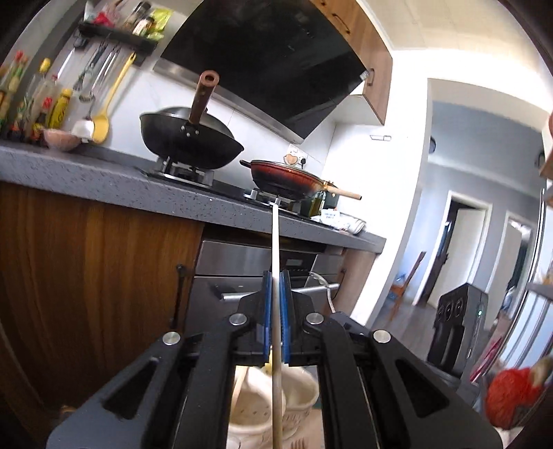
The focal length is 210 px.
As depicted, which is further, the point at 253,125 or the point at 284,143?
the point at 284,143

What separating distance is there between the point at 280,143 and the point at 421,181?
88.5cm

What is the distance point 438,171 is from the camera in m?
2.88

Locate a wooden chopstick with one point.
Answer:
[275, 263]

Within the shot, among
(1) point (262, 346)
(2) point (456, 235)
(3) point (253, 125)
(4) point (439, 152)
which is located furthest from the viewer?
(2) point (456, 235)

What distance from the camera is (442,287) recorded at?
3.10 metres

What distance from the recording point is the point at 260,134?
1.05 metres

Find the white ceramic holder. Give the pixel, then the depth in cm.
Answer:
[257, 397], 15.8 cm

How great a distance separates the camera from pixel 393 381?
4.2cm

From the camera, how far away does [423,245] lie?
294.2 cm

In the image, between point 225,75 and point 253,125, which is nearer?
point 225,75

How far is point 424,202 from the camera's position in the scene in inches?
118.58

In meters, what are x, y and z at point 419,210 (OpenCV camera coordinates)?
(2.519, -0.282, 3.065)

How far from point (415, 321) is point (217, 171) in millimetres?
2955

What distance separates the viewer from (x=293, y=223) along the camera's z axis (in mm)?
501

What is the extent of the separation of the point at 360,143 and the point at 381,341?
1.46 m

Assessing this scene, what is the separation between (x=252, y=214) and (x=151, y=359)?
1.207ft

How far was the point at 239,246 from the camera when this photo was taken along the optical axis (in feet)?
1.48

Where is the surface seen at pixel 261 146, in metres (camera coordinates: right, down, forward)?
(-0.065, -0.428, 1.076)
